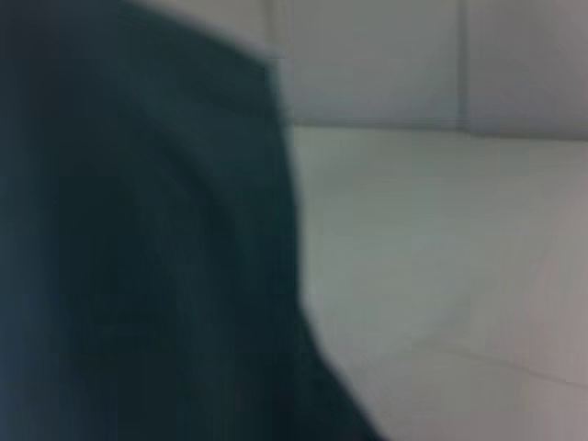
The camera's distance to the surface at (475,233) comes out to 529 mm.
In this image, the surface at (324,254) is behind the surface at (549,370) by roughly 180 mm.
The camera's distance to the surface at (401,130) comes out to 938 mm.
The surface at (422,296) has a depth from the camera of 432 mm.
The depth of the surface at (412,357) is 361 mm.
